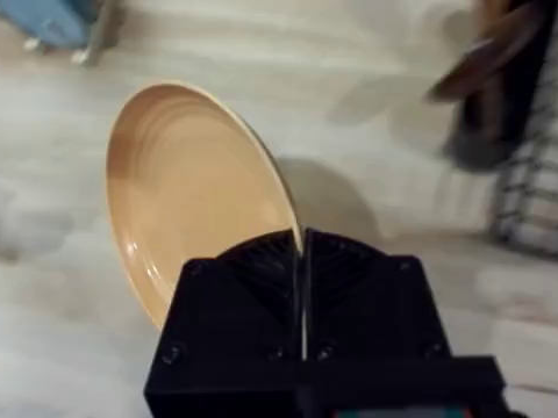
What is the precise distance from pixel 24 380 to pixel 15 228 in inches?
6.69

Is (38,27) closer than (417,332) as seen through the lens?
No

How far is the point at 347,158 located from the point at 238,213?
0.26 meters

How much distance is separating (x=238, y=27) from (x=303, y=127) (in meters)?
0.15

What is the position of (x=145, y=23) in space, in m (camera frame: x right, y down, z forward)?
(-0.161, -0.225, 0.518)

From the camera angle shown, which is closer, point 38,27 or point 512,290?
point 512,290

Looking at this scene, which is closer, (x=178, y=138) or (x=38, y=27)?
(x=178, y=138)

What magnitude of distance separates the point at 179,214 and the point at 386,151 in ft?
0.90

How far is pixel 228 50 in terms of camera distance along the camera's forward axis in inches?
19.41

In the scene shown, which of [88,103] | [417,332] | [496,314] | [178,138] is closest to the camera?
[417,332]

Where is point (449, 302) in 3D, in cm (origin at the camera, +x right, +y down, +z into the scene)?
(16.8, 9.2, 41.3)

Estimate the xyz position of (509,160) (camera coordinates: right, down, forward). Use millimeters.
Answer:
(234, -49, 420)

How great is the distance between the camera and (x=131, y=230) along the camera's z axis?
254mm

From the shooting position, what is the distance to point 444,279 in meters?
0.42

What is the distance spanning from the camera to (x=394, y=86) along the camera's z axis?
45.2cm

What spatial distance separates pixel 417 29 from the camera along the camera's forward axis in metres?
0.46

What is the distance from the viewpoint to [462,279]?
41.4 cm

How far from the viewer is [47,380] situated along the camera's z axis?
47.1cm

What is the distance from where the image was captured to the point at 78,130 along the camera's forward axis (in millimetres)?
512

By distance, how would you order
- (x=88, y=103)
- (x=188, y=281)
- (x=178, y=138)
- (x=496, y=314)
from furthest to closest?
(x=88, y=103)
(x=496, y=314)
(x=178, y=138)
(x=188, y=281)

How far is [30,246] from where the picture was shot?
1.641 feet

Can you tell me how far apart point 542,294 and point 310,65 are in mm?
334

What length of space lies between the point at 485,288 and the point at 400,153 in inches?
6.24
